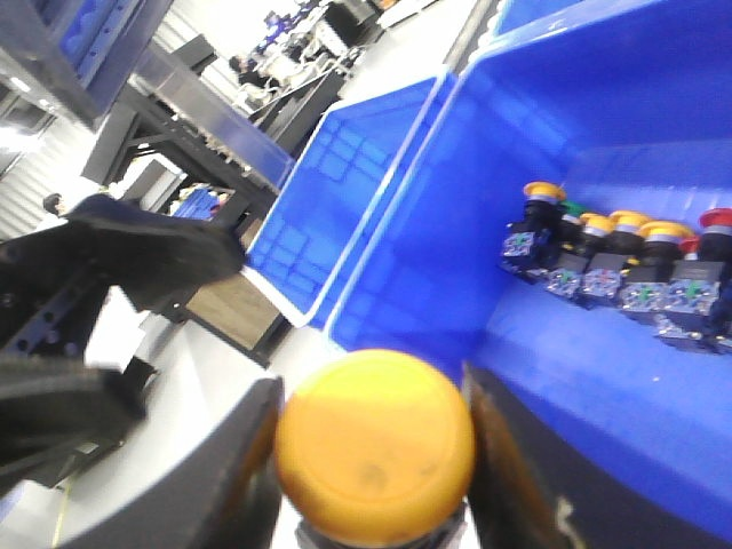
Prompt: How far away does pixel (x=132, y=296) sit from the point where this was shot in centimeters? Round it.
Response: 24

Prompt: Camera distance of pixel (x=659, y=448) in centimeters? Round it.
Response: 39

Prompt: Does pixel (x=16, y=285) sit beyond the 30 centimeters mark from the camera? (Y/N)
Response: N

Prompt: Camera-to-pixel (x=564, y=303) range in centimeters? Round it.
Response: 52

Prompt: If you stretched a string from pixel (x=628, y=110) straight to pixel (x=16, y=285), how long would it be in centimeters? Round it.
Response: 47

Prompt: Estimate depth: pixel (x=471, y=337). I need it in centimeters. Round it.
Response: 59

Prompt: What's the distance from my viewpoint to pixel (x=96, y=70) in centimeters? Round it.
Response: 78

